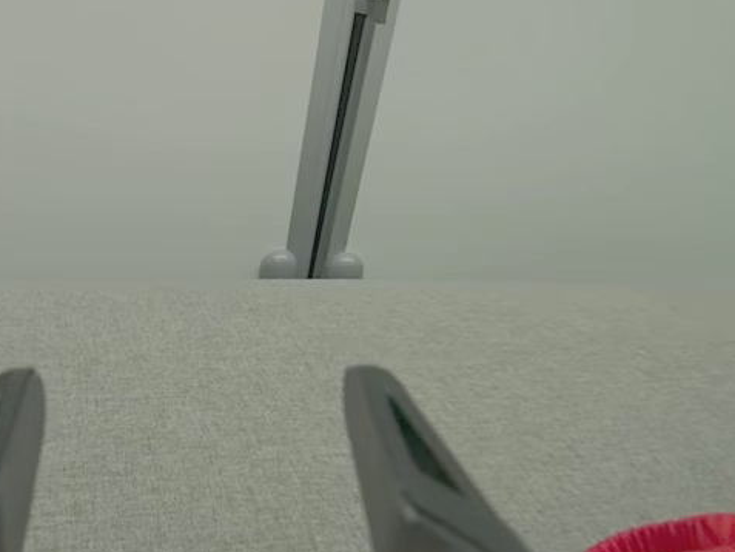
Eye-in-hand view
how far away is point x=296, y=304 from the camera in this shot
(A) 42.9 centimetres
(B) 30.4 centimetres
(A) 42.9 centimetres
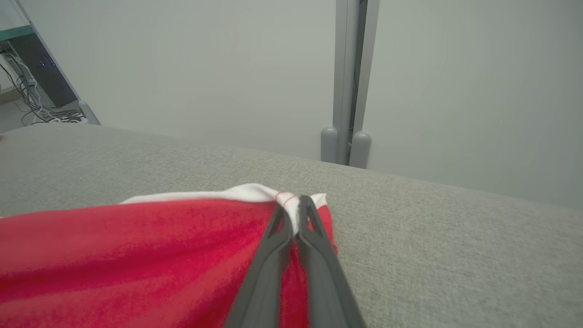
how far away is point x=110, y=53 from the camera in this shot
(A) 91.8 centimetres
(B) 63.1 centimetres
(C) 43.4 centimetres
(B) 63.1 centimetres
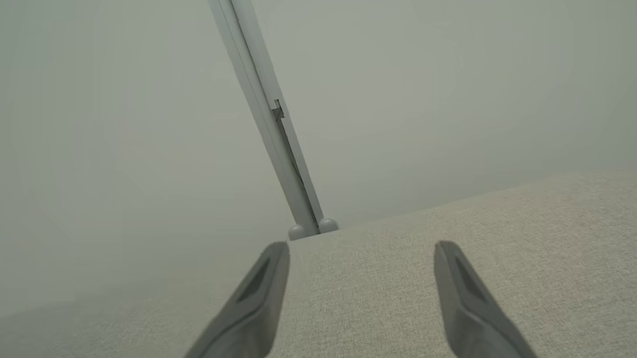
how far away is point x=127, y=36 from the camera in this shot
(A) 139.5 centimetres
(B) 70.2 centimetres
(B) 70.2 centimetres
